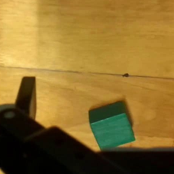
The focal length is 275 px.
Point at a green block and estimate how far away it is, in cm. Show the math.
Pixel: (113, 127)
Edge pixels: (91, 130), (131, 119)
Size in the image = √((131 − 91)² + (130 − 119)²) = 41 px
True size ≈ 4.7 cm
Distance from the camera = focal length × true size / size in the image = 275 × 4.7 / 41 = 31.5 cm
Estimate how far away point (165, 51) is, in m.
0.310
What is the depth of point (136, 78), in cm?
32.2
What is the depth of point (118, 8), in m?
0.299
